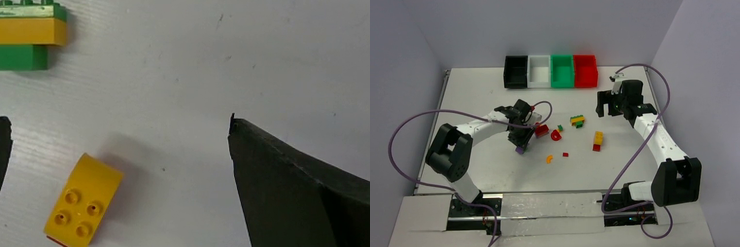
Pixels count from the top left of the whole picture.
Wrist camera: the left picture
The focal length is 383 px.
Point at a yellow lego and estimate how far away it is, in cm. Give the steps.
Location: (85, 203)
Opposite edges: (62, 244), (103, 163)
Size in the image = √((103 − 62)² + (244 − 163)²) = 91 px
Real size ≈ 6.0 cm
Depth = focal length × real size / size in the image = 383 × 6.0 / 91 = 25.3 cm
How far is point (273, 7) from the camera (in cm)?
28.7
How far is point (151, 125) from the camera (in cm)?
30.0
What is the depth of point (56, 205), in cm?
25.3
